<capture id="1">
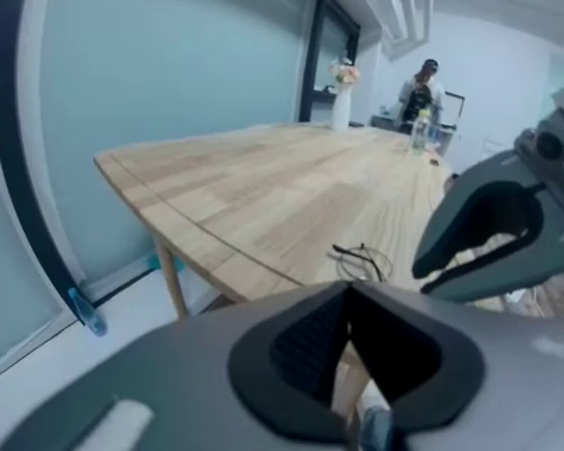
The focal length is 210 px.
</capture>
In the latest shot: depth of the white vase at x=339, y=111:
35.9 in
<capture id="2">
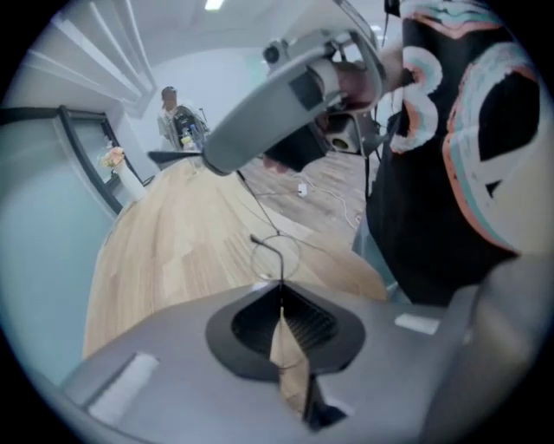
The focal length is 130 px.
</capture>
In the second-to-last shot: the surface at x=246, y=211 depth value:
11.5 in
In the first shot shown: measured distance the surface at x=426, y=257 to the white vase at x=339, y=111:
39.4 in
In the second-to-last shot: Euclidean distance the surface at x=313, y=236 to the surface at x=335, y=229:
1.3 in
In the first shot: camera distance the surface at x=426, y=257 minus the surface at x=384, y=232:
-5.3 in
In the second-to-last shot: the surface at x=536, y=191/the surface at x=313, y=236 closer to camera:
The surface at x=536, y=191
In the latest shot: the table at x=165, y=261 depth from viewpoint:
9.2 in
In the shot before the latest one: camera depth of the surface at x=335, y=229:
10.4 in
